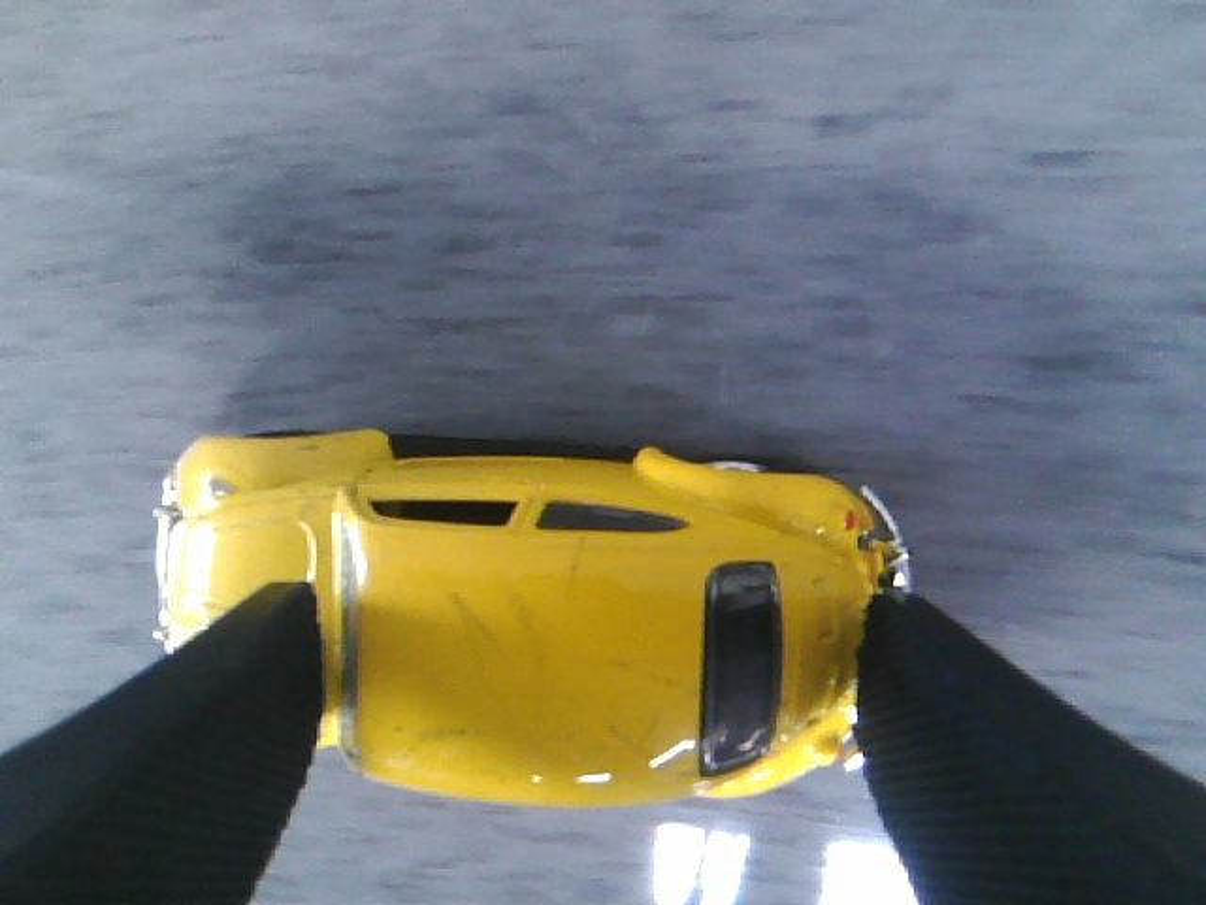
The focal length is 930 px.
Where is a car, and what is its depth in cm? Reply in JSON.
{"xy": [558, 623], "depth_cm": 10.8}
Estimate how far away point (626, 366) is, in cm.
14.1
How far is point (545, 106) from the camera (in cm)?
13.9
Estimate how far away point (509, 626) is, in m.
0.108
